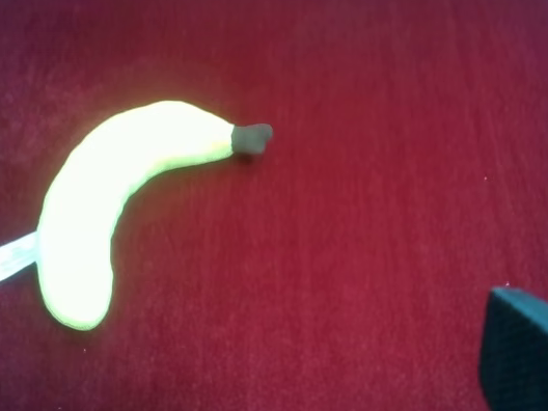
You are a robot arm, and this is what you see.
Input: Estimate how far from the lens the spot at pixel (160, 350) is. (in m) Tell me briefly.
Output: The depth is 0.362 meters.
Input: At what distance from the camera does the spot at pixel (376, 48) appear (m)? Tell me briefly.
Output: It's roughly 0.494 meters from the lens.
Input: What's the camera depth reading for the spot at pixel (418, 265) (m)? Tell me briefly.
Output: The camera is 0.389 meters from the spot at pixel (418, 265).
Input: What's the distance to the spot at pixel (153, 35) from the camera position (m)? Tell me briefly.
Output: Somewhere near 0.504 meters.
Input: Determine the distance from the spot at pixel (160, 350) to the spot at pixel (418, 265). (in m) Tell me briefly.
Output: Best guess: 0.162 meters.
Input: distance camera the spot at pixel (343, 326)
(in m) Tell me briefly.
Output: Close to 0.367 meters.
